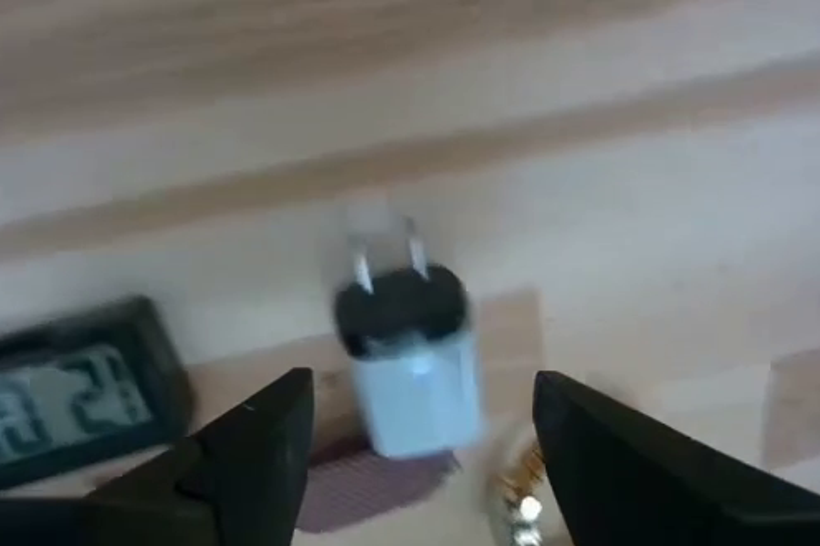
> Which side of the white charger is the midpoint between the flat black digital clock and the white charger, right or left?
left
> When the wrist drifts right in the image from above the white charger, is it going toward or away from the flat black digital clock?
away from
